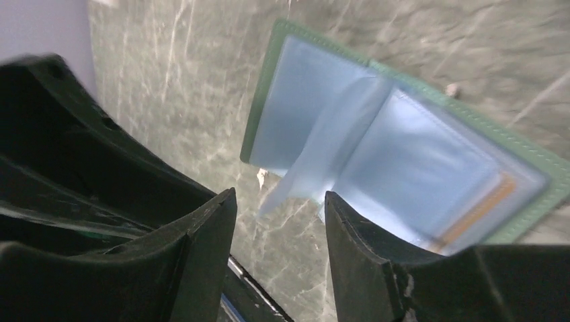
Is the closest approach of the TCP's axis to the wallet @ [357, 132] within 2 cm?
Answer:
No
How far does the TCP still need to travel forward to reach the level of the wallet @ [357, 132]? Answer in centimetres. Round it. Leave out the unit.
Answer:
4
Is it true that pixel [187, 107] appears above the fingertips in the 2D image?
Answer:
Yes
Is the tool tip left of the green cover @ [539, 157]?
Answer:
Yes
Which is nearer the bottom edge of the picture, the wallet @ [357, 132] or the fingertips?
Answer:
The fingertips
